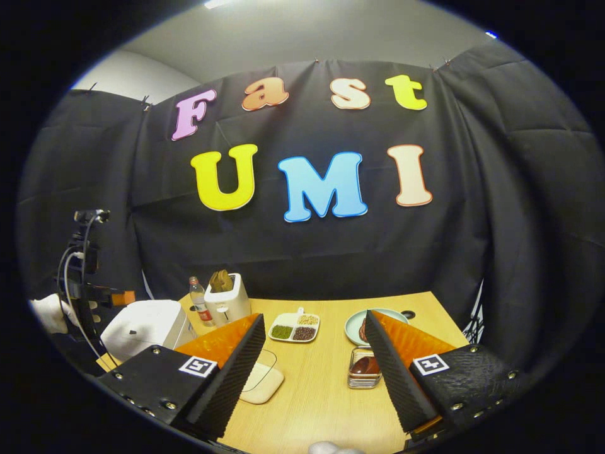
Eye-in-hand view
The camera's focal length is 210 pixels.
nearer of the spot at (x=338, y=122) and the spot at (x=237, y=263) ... spot at (x=338, y=122)
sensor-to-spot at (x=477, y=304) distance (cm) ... 66.3
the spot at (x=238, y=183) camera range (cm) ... 82.7
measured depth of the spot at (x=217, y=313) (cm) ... 57.4
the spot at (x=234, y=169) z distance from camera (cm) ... 82.0
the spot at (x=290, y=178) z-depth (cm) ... 80.4
